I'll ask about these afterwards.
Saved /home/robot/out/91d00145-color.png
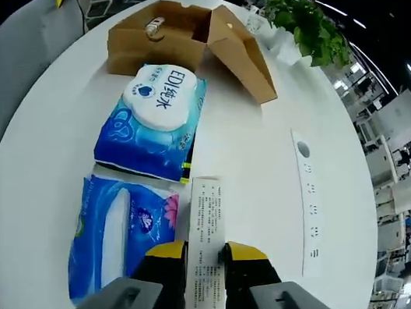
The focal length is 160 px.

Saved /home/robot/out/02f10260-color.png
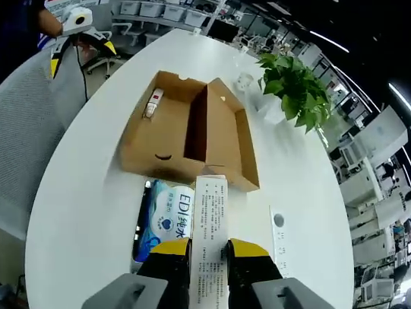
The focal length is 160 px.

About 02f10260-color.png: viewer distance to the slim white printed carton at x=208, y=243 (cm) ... 10.3
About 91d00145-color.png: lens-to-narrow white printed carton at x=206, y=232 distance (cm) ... 10.9
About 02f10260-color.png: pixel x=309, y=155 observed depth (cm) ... 67.0
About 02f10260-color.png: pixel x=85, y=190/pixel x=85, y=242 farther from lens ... pixel x=85, y=190
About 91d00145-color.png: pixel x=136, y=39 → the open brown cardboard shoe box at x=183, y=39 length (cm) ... 7.0
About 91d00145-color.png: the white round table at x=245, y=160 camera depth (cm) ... 24.2
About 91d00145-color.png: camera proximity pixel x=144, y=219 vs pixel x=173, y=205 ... pixel x=144, y=219
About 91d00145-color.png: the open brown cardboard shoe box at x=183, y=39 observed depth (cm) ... 19.0
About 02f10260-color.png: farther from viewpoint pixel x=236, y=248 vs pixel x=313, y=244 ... pixel x=313, y=244
